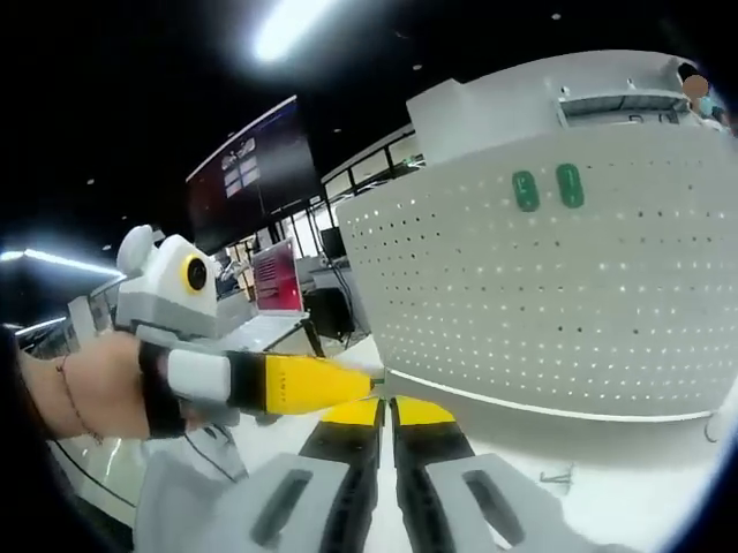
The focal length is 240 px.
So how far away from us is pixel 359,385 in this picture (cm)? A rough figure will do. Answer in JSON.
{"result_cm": 11}

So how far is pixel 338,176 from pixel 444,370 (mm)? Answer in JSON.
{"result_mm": 5188}

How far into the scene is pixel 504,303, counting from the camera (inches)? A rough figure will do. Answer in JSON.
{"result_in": 11}

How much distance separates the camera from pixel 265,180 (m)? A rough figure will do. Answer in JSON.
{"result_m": 0.61}

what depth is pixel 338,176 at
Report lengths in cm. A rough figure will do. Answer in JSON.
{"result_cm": 485}

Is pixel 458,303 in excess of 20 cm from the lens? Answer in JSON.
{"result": true}

